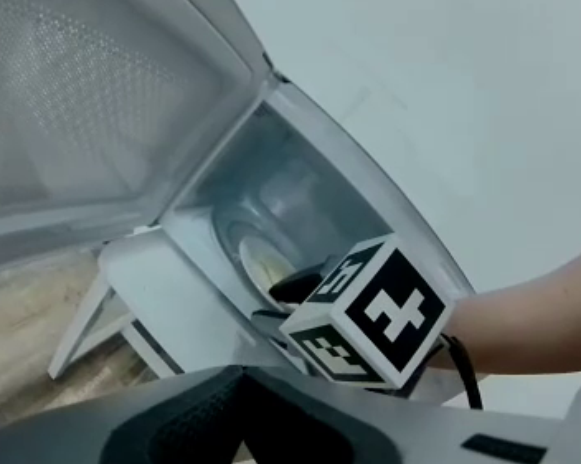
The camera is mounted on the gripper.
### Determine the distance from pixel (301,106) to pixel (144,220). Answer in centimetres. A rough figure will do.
22 centimetres

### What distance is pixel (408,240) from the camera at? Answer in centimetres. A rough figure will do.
26 centimetres

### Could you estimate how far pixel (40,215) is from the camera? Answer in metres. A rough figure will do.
0.12 metres

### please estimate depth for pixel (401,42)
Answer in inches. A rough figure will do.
20 inches

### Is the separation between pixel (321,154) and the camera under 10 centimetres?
no

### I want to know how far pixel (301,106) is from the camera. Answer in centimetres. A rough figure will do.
25 centimetres

